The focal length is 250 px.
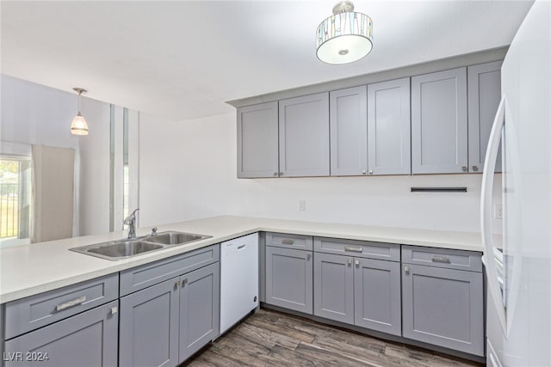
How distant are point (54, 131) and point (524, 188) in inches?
218

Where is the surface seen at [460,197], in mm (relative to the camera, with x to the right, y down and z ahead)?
(1622, 121, 2199)

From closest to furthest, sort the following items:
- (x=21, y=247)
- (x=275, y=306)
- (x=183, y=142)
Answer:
(x=21, y=247)
(x=275, y=306)
(x=183, y=142)

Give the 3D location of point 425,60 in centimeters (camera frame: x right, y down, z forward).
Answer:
(118, -96, 196)

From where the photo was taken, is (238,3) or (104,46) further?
(104,46)

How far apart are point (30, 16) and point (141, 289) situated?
5.56 feet

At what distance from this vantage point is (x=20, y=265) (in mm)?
1281

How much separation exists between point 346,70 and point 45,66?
2.48 m

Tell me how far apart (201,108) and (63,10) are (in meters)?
1.83

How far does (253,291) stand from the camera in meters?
2.45

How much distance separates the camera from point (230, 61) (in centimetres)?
199

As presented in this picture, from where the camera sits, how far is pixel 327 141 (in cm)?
248

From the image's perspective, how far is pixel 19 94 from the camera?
3.38 meters

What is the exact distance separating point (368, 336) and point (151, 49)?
285 centimetres

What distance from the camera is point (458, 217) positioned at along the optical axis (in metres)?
2.20

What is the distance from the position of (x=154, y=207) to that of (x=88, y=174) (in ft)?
5.92

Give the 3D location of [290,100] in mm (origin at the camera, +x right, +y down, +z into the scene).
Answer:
(160, -877, 2656)

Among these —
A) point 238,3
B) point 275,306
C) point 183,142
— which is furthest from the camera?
point 183,142

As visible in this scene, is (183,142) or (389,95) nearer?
(389,95)

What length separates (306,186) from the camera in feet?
9.52

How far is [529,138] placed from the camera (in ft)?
2.10

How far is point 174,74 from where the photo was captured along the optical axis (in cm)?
223

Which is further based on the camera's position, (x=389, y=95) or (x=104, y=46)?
(x=389, y=95)
